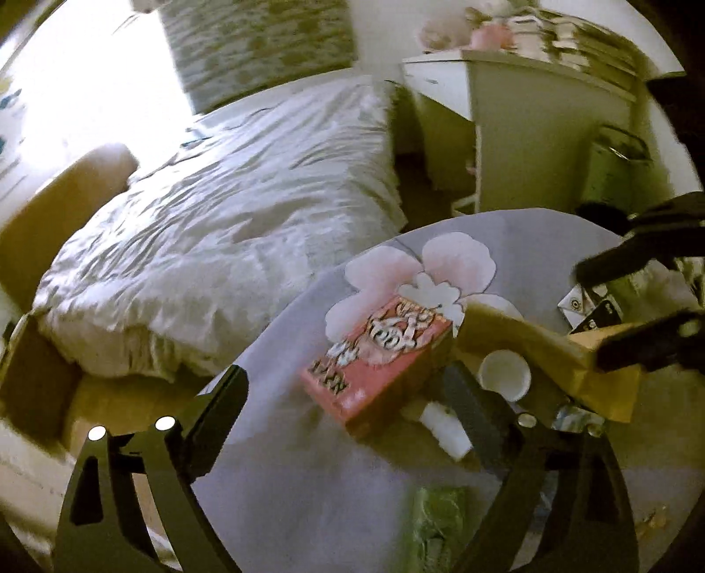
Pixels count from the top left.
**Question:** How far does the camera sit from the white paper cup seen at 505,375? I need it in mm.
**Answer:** Approximately 142 mm.

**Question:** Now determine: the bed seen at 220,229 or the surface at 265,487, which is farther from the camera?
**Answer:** the bed seen at 220,229

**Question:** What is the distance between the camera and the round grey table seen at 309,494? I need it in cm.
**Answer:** Roughly 12.9 cm from the viewpoint.

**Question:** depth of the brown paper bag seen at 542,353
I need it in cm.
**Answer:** Around 12.5 cm.

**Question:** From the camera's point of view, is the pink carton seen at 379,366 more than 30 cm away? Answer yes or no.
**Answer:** no

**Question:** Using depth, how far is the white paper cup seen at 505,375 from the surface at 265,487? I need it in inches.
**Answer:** Just about 6.5 in.

